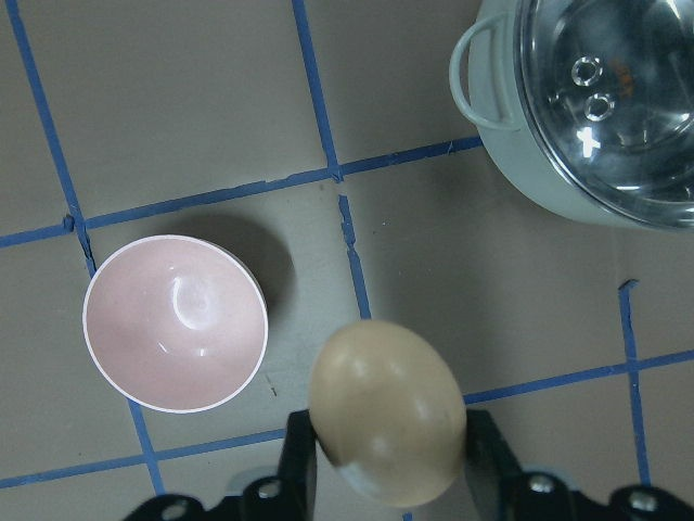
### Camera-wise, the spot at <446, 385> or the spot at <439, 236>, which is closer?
spot at <446, 385>

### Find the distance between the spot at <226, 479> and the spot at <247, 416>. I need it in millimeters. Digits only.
73

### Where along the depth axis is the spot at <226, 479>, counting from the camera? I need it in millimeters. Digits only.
505

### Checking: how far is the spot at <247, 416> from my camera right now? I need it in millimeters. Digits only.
491

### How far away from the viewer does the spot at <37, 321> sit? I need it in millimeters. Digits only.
475

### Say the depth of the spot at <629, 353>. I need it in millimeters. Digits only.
474

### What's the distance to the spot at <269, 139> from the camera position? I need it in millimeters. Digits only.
442

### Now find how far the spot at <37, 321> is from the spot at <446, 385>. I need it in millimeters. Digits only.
459

